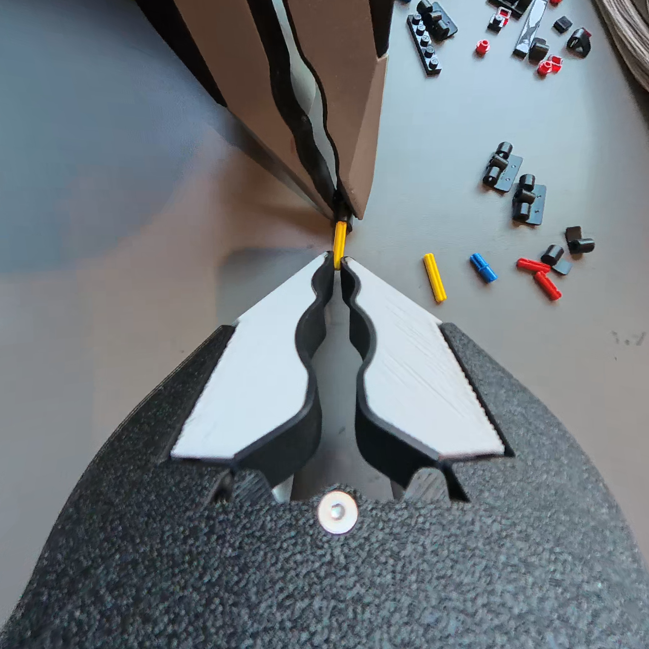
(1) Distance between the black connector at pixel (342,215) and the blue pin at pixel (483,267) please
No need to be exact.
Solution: 0.07m
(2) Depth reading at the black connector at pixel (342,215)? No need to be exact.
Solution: 0.15m
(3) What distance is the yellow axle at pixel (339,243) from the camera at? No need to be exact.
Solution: 0.15m
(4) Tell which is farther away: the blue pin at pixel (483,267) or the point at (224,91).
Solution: the blue pin at pixel (483,267)
